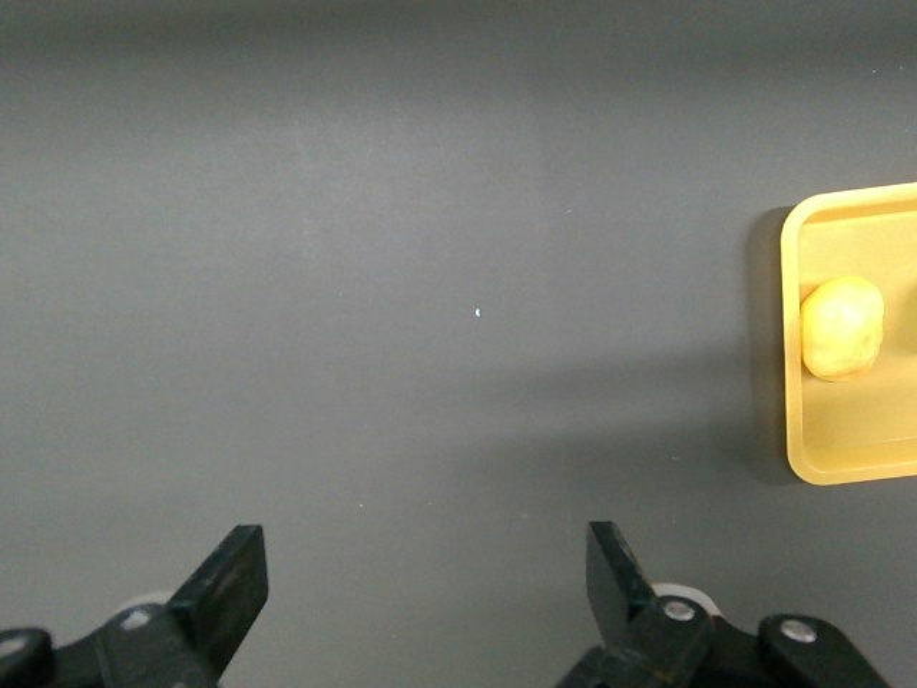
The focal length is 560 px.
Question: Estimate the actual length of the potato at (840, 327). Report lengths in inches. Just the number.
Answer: 3.6

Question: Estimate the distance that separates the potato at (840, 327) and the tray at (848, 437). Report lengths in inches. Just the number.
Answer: 5.2

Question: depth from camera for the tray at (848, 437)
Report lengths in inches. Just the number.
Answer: 21.0

